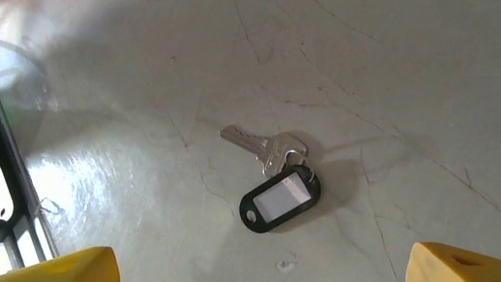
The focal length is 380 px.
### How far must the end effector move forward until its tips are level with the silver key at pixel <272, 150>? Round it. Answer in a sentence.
Along where the gripper points, the separation between its tips and the silver key at pixel <272, 150> is 4 inches.

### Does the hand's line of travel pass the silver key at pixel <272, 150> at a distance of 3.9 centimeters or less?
Yes

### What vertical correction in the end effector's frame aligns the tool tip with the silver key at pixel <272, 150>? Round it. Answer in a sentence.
For the arm to point straight at the silver key at pixel <272, 150>, its up/down shift in the tool frame is 1 inch down.

